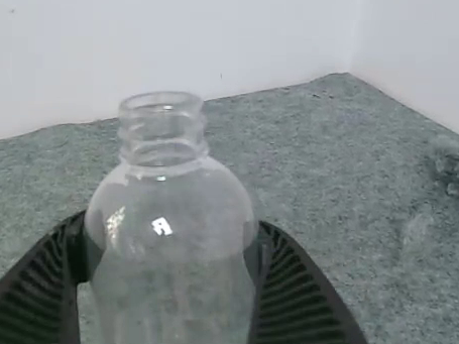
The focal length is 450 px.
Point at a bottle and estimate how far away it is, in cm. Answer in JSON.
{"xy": [169, 223], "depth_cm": 11.1}
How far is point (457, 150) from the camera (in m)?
0.414
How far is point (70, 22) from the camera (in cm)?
47.8
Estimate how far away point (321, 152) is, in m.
0.475
